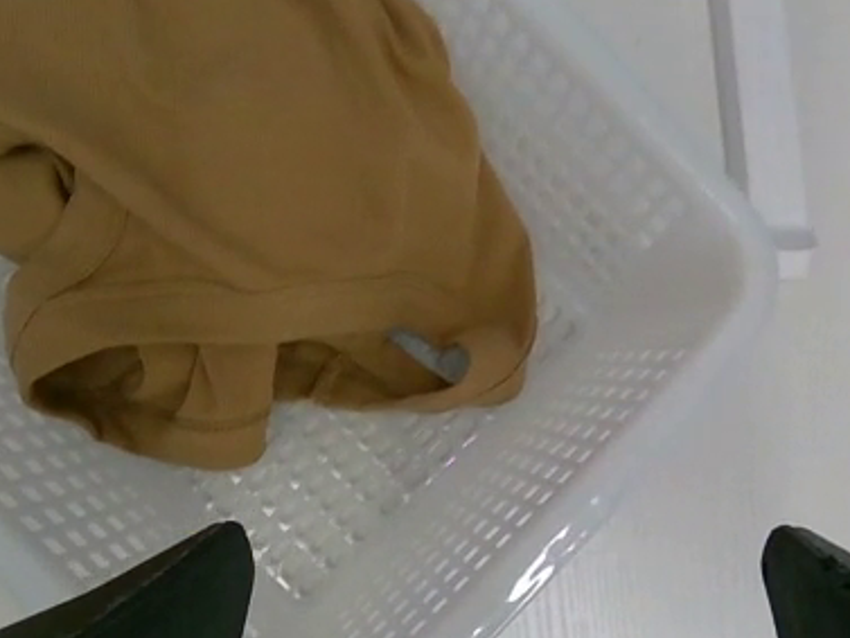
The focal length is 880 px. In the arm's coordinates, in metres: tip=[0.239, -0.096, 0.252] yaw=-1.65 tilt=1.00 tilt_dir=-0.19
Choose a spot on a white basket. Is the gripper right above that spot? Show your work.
White basket: at (404, 533)
Going straight down, the gripper lands at: (434, 541)
Error right in the picture ≈ -0.010 m
Error up in the picture ≈ 0.003 m
Picture right, in the arm's axes = (cos(yaw), sin(yaw)) = (cos(-1.65), sin(-1.65)) = (-0.079, -0.997)
Picture up, in the arm's axes = (-sin(yaw), cos(yaw)) = (0.997, -0.079)
Move = error right × picture right + error up × picture up = -0.010 × (-0.079, -0.997) + 0.003 × (0.997, -0.079) = (0.004, 0.010) m
Target = tip + move = (0.239, -0.096) + (0.004, 0.010) = (0.243, -0.086) m
Distance to move = √(0.004² + 0.010²) = 0.011 m
Lined up (within 0.02 m)? 0.011 < 0.02, so yes
